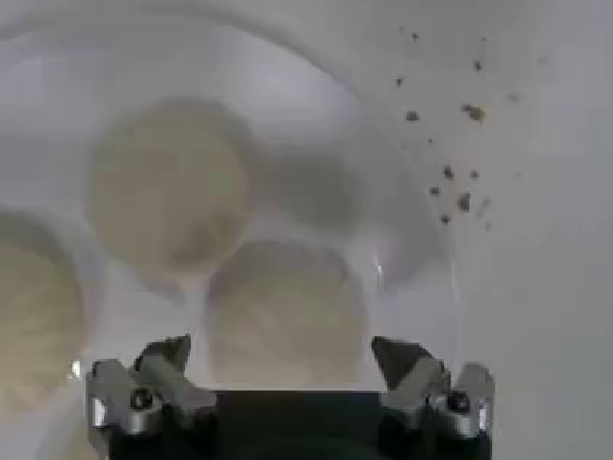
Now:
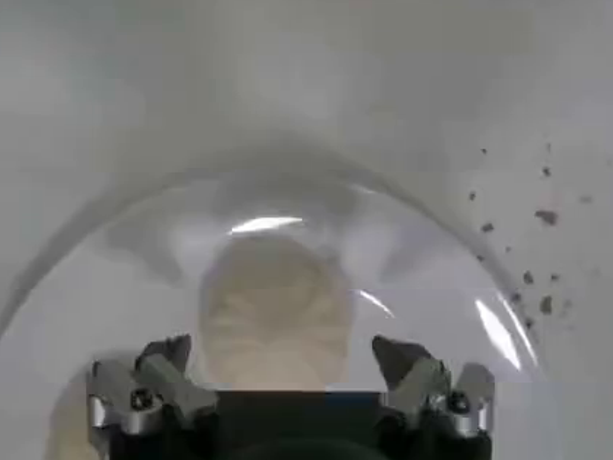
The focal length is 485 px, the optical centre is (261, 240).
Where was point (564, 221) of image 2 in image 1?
[491, 119]
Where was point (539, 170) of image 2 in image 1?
[469, 63]
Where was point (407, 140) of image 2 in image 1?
[334, 16]
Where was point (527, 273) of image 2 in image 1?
[448, 167]
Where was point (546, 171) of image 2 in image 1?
[477, 65]
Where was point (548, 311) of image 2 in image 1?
[465, 209]
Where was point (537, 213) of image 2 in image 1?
[464, 108]
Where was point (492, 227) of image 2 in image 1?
[417, 117]
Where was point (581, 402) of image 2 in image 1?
[491, 303]
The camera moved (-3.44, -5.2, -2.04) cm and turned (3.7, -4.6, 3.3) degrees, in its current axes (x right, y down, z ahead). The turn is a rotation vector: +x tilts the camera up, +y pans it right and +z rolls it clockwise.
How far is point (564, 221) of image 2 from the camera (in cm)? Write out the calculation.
In image 1: (491, 119)
Lens distortion: small
Corrected for the turn = (491, 119) rotated by (-3.7, 4.6, -3.3) degrees = (530, 133)
Shift in y = 133 - 221 = -88 px
Pixels from centre = 133 - 240 = -107 px
Depth = (focal length · move down - pixels from centre · move ahead) / shift = (485 · (-5.2) - (-107) · (-2.04)) / (-88) = (-2522 - 218.28) / (-88) = -2740.28 / (-88) = 31.1 cm
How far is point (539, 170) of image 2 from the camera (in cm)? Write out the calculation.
In image 1: (469, 63)
Lens distortion: small
Corrected for the turn = (469, 63) rotated by (-3.7, 4.6, -3.3) degrees = (502, 79)
Shift in y = 79 - 170 = -91 px
Pixels from centre = 79 - 240 = -161 px
Depth = (focal length · move down - pixels from centre · move ahead) / shift = (485 · (-5.2) - (-161) · (-2.04)) / (-91) = (-2522 - 328.44) / (-91) = -2850.44 / (-91) = 31.3 cm
